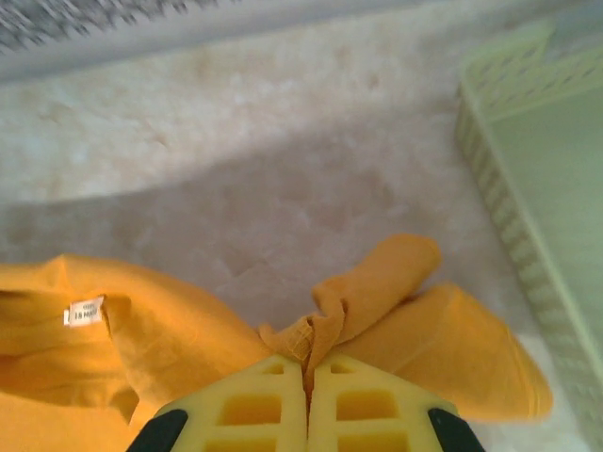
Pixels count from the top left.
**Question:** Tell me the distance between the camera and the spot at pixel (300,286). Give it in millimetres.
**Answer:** I'd estimate 312 mm.

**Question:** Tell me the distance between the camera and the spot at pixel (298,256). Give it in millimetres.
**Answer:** I'd estimate 319 mm.

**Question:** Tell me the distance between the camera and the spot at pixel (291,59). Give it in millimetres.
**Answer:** I'd estimate 378 mm.

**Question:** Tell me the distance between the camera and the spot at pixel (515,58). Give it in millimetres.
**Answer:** I'd estimate 251 mm.

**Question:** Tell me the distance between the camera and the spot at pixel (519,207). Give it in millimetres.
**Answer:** I'd estimate 221 mm.

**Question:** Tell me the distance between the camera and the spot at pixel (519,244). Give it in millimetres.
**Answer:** I'd estimate 243 mm.

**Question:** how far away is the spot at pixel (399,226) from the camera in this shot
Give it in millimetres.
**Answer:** Roughly 307 mm.

